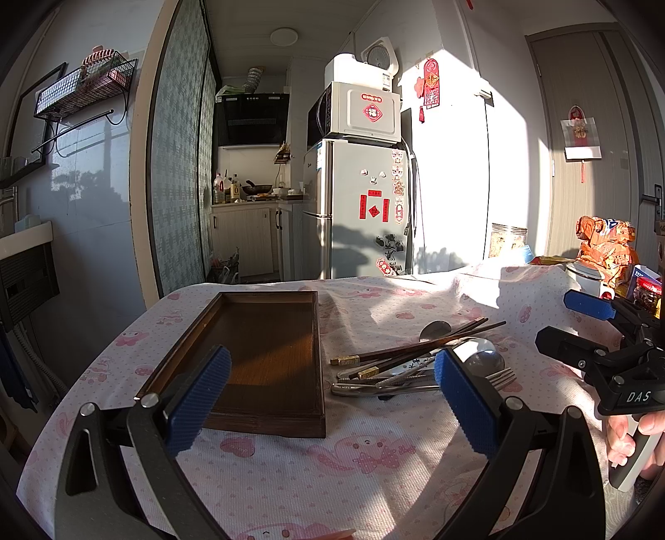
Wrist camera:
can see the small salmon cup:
NO.
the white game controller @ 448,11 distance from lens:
No white game controller visible.
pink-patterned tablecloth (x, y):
332,469
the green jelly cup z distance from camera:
No green jelly cup in this image.
